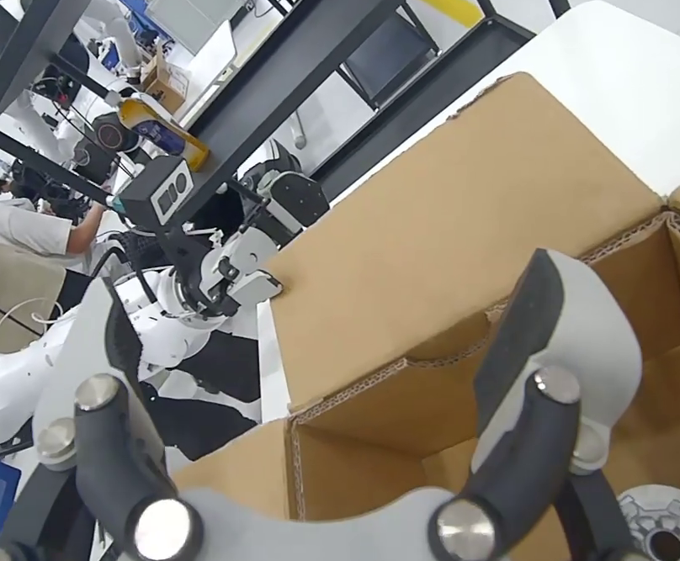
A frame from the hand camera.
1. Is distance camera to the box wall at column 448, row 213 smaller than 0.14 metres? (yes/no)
no
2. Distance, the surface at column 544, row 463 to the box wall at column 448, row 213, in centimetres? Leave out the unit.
18.6
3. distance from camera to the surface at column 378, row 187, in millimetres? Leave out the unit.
283
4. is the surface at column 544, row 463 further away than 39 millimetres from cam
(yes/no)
yes
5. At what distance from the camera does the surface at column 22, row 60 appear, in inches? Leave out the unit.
20.3
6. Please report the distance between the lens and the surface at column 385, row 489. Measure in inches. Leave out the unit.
11.5
